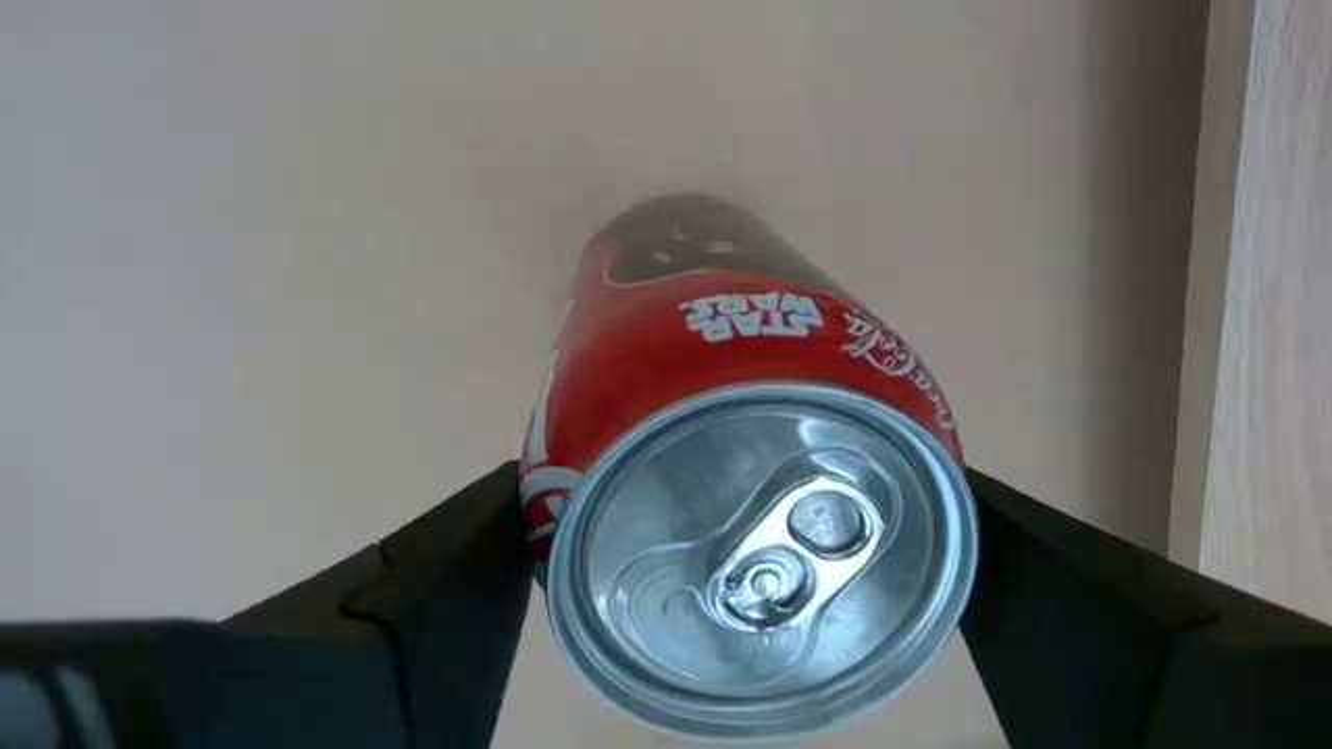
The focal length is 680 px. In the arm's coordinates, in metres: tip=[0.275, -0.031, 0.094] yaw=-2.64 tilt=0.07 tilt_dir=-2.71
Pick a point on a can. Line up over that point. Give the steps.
Can: pixel (752, 510)
Going straight down, the gripper lands at: (740, 492)
Offset right in the picture ≈ -0.003 m
Offset up in the picture ≈ 0.013 m, ignoring height (the point only appears below the landing spot because of the viewpoint)
Picture right, in the arm's axes = (cos(yaw), sin(yaw)) = (cos(-2.64), sin(-2.64)) = (-0.877, -0.481)
Picture up, in the arm's axes = (-sin(yaw), cos(yaw)) = (0.481, -0.877)
Move = offset right × picture right + offset up × picture up = -0.003 × (-0.877, -0.481) + 0.013 × (0.481, -0.877) = (0.009, -0.010) m
Goal = tip + move = (0.275, -0.031) + (0.009, -0.010) = (0.284, -0.041) m
Distance to move = √(0.009² + (-0.010)²) = 0.013 m
Lined up already (within 0.02 m)? 0.013 < 0.02, so yes
